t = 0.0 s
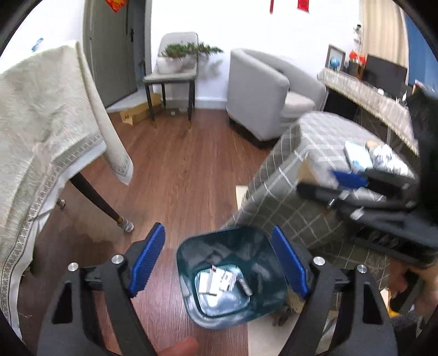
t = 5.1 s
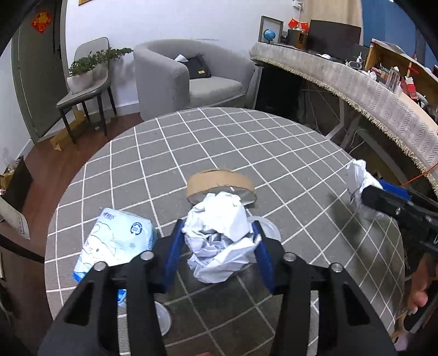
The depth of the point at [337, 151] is 10.0 in.
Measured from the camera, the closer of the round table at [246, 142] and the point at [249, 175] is the point at [249, 175].
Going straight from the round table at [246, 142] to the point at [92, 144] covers 51.1 in.
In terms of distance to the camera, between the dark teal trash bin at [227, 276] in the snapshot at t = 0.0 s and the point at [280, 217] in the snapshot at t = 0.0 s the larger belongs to the dark teal trash bin at [227, 276] in the snapshot at t = 0.0 s.
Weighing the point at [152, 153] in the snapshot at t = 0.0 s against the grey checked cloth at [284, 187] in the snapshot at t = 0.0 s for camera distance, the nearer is the grey checked cloth at [284, 187] in the snapshot at t = 0.0 s.
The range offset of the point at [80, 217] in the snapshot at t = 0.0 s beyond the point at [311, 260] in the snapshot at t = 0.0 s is 22.7 in.
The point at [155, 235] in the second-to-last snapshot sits 3.8 in from the camera.
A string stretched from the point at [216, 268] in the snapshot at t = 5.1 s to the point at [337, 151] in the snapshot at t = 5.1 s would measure 11.7 in.
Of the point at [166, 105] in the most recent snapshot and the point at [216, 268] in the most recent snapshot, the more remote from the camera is the point at [166, 105] in the most recent snapshot.
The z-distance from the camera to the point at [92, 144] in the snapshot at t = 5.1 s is 40.1 in.
